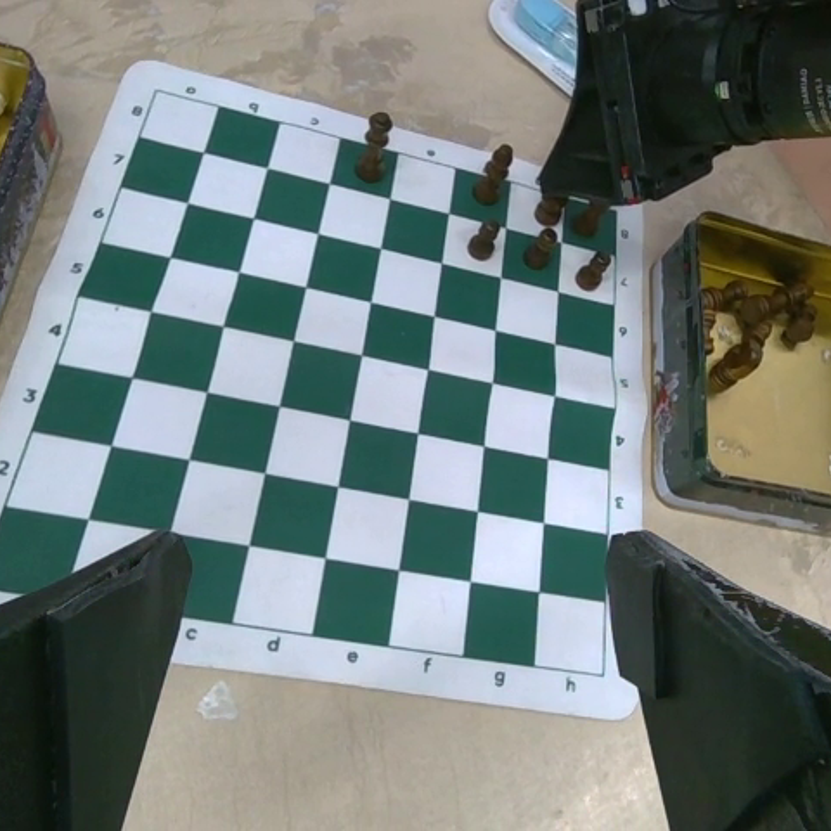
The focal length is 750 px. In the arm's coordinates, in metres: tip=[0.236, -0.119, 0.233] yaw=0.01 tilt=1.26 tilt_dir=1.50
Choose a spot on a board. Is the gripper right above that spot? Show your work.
Board: pixel (319, 393)
Where the gripper would land: (317, 665)
Offset right in the picture ≈ -0.009 m
Offset up in the picture ≈ 0.136 m
Picture right, in the arm's axes = (cos(yaw), sin(yaw)) = (cos(0.01), sin(0.01)) = (1.000, 0.010)
Picture up, in the arm's axes = (-sin(yaw), cos(yaw)) = (-0.010, 1.000)
Move = offset right * picture right + offset up * picture up = -0.009 * (1.000, 0.010) + 0.136 * (-0.010, 1.000) = (-0.010, 0.136) m
Goal = tip + move = (0.236, -0.119) + (-0.010, 0.136) = (0.226, 0.017) m
Distance to move = sqrt((-0.010)^2 + 0.136^2) = 0.136 m
Lined up (within 0.02 m)? 0.136 >= 0.02, so no
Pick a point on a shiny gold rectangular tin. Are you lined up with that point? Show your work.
Shiny gold rectangular tin: pixel (819, 450)
Where the gripper would land: (317, 665)
Offset right in the picture ≈ 0.299 m
Offset up in the picture ≈ 0.133 m
Picture right, in the arm's axes = (cos(yaw), sin(yaw)) = (cos(0.01), sin(0.01)) = (1.000, 0.010)
Picture up, in the arm's axes = (-sin(yaw), cos(yaw)) = (-0.010, 1.000)
Move = offset right * picture right + offset up * picture up = 0.299 * (1.000, 0.010) + 0.133 * (-0.010, 1.000) = (0.298, 0.136) m
Goal = tip + move = (0.236, -0.119) + (0.298, 0.136) = (0.534, 0.017) m
Distance to move = sqrt(0.298^2 + 0.136^2) = 0.328 m
Lined up (within 0.02 m)? 0.328 >= 0.02, so no
